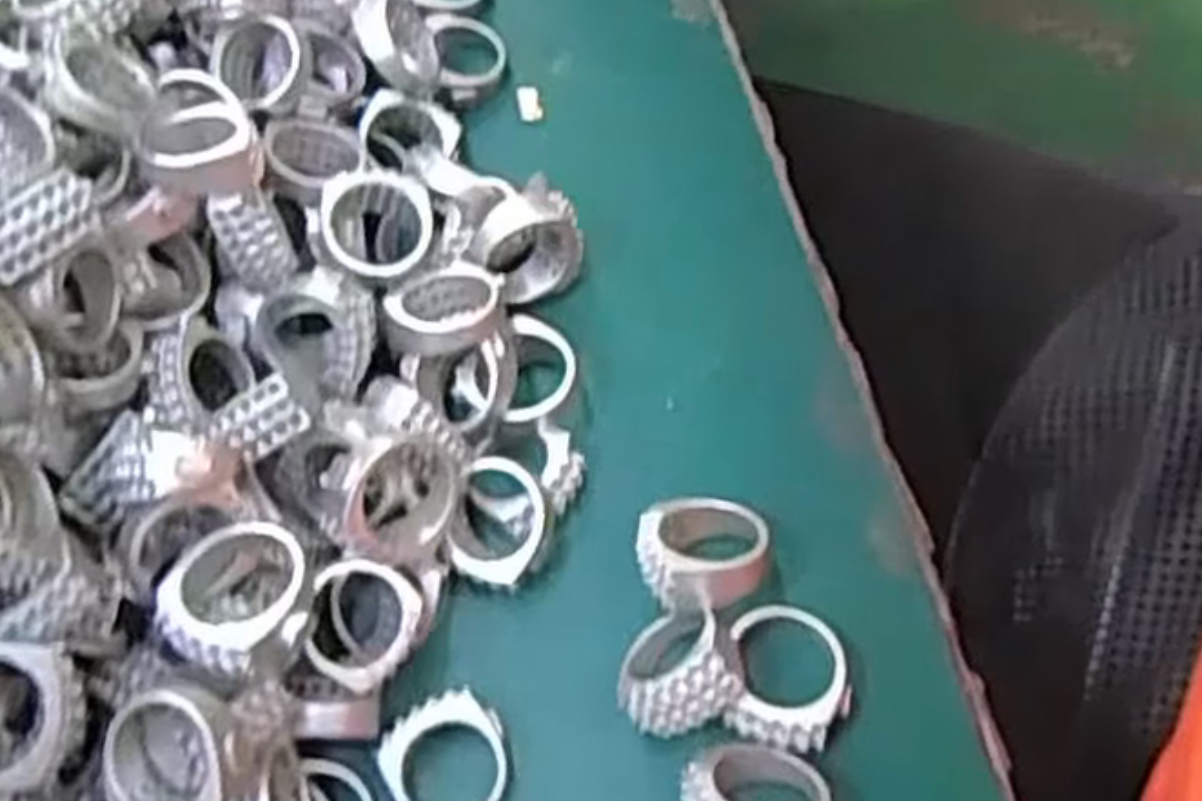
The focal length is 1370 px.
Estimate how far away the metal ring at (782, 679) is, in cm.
25.4
